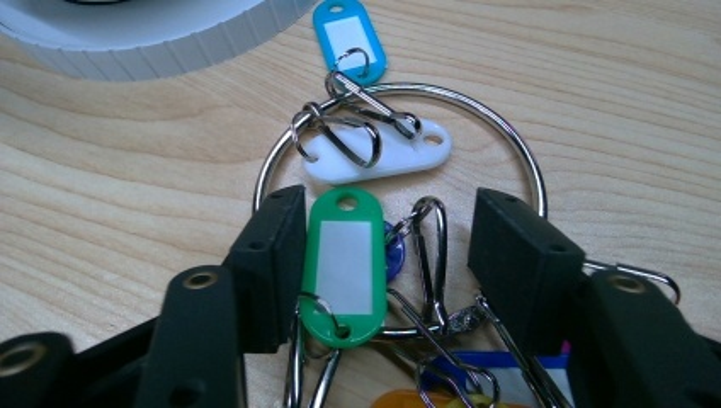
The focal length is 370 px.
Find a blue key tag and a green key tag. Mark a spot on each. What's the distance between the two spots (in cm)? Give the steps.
Blue key tag: at (340, 21), depth: about 14.3 cm
Green key tag: at (344, 306), depth: about 9.5 cm
Difference in the image plane: about 9.7 cm
Depth difference = 14.3 - 9.5 = 4.8 cm
Total distance = sqrt(difference in the image plane^2 + depth difference^2) = sqrt(9.7^2 + 4.8^2) = 10.8 cm
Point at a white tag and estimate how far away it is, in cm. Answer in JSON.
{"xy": [408, 157], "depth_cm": 11.6}
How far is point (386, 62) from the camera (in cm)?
13.6
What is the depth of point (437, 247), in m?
0.106
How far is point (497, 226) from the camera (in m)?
0.081
